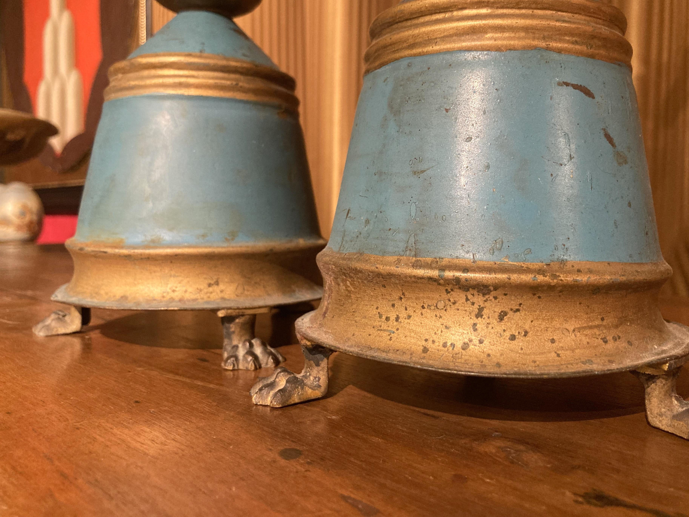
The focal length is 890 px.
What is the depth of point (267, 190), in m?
0.442
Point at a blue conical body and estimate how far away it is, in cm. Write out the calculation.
Position in the image: (197, 189)
Endpoints: (188, 305), (211, 13)
Size in pixels = √((211 − 188)² + (305 − 13)²) = 293 px
Physical size ≈ 14.0 cm
Depth = focal length × physical size / size in pixels = 890 × 14.0 / 293 = 42.5 cm
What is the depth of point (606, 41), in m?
0.337
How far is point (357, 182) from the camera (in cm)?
35.4
